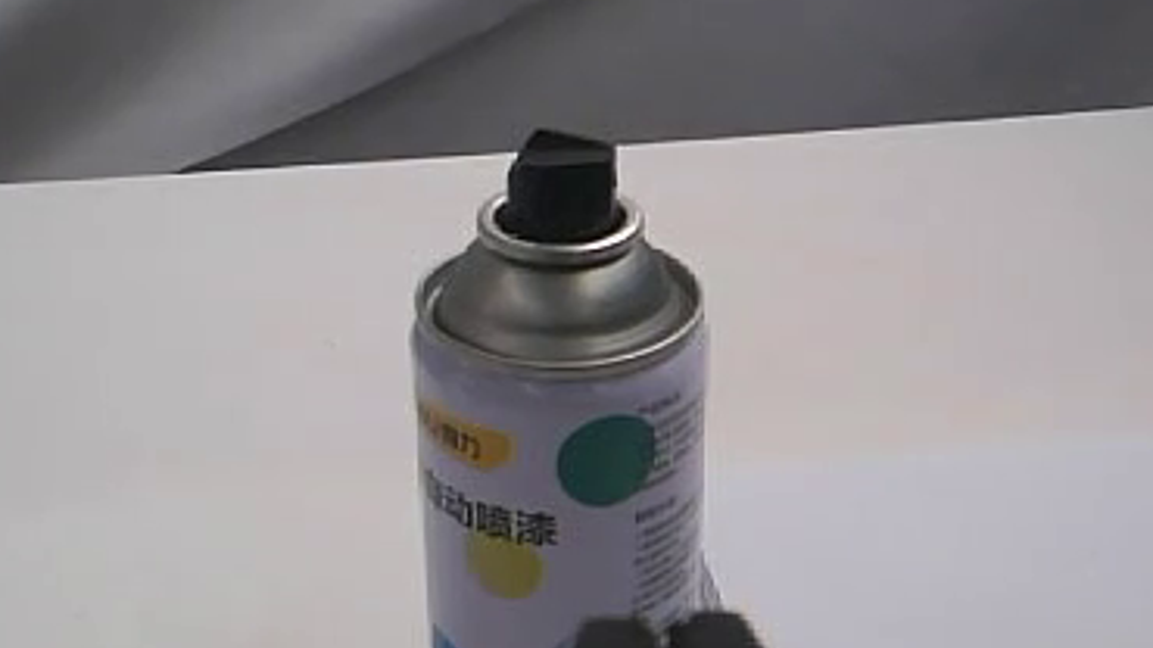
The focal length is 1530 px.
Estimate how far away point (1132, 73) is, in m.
1.064
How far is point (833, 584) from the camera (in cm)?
42.7
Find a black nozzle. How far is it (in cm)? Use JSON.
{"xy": [562, 176], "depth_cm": 28.2}
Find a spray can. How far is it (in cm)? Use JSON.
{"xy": [562, 356], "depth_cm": 28.1}
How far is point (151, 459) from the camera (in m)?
0.479
